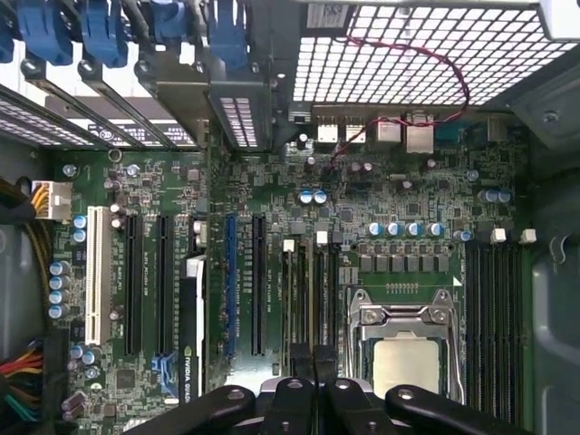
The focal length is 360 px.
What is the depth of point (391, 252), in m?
0.240
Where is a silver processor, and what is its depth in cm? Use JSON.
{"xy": [405, 362], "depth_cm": 23.2}
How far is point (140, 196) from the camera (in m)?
0.237
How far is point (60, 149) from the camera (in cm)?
23.3
